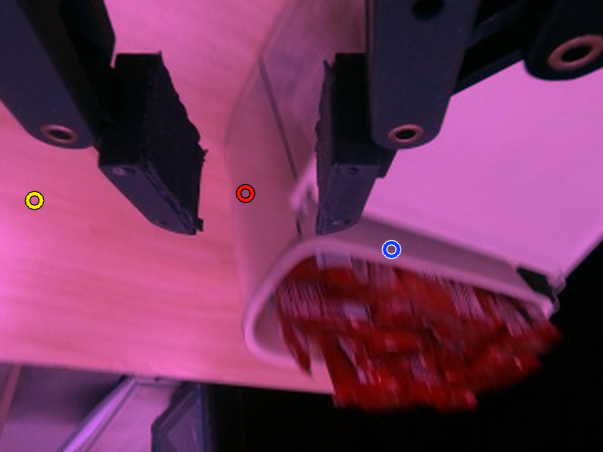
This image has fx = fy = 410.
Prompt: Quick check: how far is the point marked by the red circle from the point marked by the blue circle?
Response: about 7.6 centimeters

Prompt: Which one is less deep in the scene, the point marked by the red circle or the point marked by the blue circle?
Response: the point marked by the blue circle

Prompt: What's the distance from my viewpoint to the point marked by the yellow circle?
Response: about 25.5 centimeters

